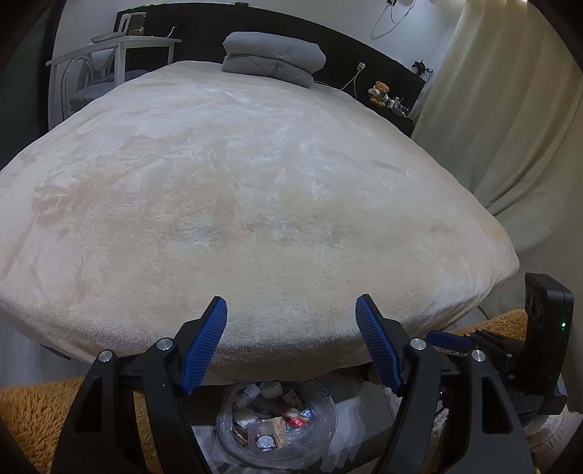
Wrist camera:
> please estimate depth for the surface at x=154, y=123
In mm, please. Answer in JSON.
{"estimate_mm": 300}
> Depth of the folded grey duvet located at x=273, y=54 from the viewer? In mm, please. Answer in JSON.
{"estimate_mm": 1068}
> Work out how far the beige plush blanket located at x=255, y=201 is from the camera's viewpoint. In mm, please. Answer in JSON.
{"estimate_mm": 240}
